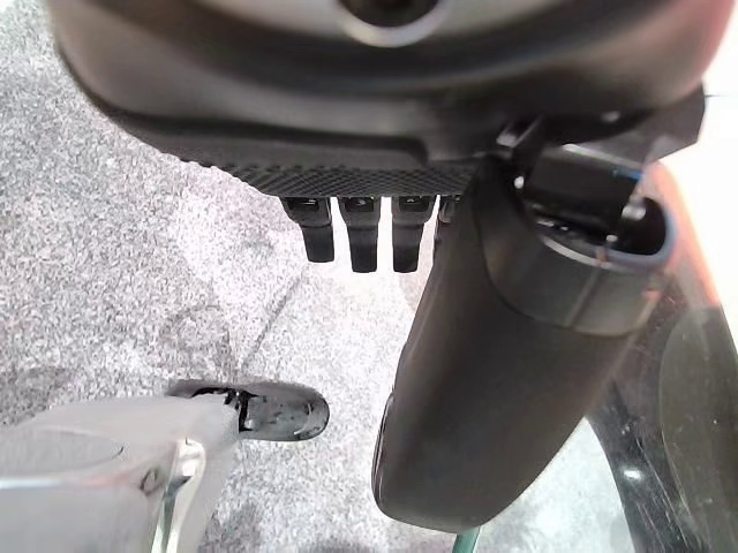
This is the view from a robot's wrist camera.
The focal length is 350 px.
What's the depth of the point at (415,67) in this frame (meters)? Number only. 0.046
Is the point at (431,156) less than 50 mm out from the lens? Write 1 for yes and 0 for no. 0
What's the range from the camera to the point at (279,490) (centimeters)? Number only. 42.3
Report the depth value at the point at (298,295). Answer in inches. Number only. 18.9
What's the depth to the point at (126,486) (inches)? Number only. 4.8
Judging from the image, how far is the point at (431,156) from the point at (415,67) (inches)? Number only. 0.6
